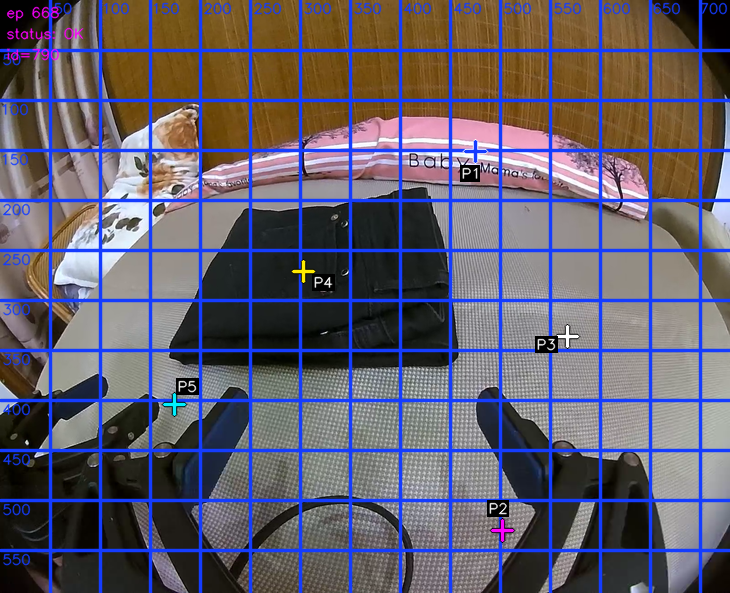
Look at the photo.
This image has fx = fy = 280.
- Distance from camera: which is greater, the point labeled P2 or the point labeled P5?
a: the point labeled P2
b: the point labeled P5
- b
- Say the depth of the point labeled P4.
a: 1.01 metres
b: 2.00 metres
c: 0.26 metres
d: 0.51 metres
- c
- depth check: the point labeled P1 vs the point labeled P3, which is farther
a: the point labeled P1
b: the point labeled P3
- a
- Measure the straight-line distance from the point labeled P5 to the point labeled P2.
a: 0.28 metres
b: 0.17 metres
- a
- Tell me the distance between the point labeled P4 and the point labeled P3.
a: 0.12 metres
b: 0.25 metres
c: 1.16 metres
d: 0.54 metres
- b
